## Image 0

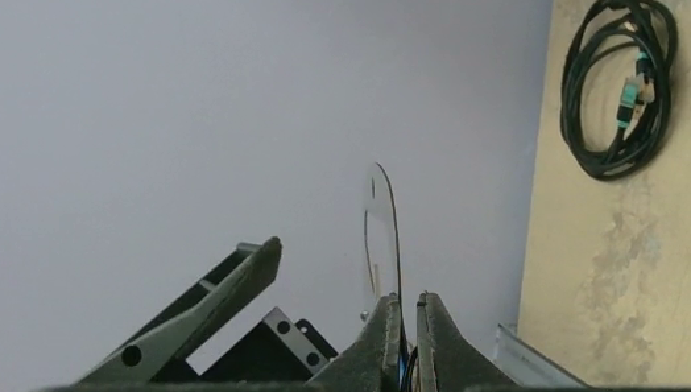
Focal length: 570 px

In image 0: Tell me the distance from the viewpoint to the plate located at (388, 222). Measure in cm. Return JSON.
{"result_cm": 69.3}
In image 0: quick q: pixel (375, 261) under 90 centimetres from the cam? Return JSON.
{"result": true}
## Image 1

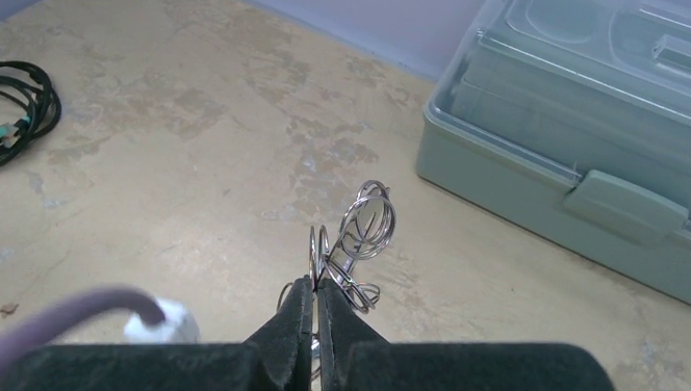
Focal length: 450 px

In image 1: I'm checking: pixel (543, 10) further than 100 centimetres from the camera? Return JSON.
{"result": false}
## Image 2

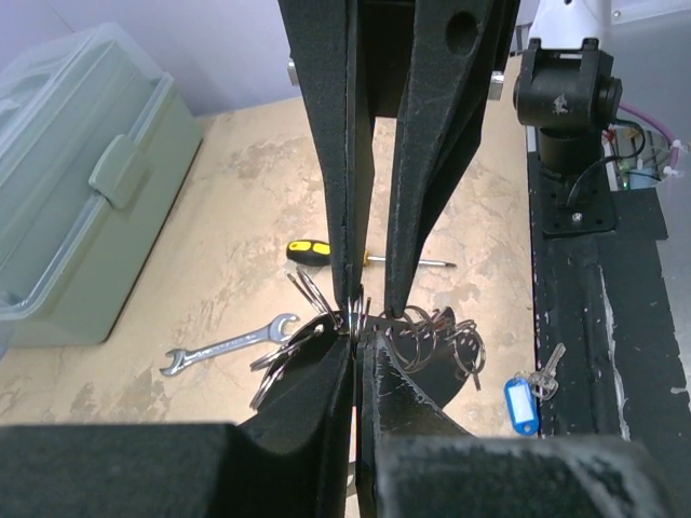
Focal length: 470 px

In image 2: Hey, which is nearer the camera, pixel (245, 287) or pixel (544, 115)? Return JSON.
{"result": "pixel (544, 115)"}
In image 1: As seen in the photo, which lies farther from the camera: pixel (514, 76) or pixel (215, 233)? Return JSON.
{"result": "pixel (215, 233)"}
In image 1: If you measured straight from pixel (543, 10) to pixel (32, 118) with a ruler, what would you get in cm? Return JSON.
{"result_cm": 57.1}
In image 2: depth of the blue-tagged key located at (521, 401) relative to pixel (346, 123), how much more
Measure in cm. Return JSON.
{"result_cm": 25.3}
